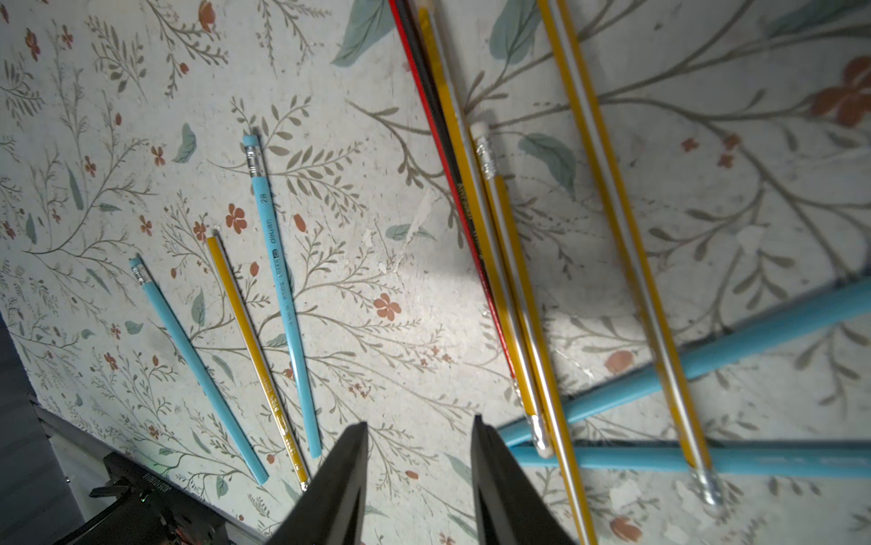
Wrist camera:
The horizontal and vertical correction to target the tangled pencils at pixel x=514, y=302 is four centimetres right and two centimetres up.
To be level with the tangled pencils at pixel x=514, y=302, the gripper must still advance four centimetres.
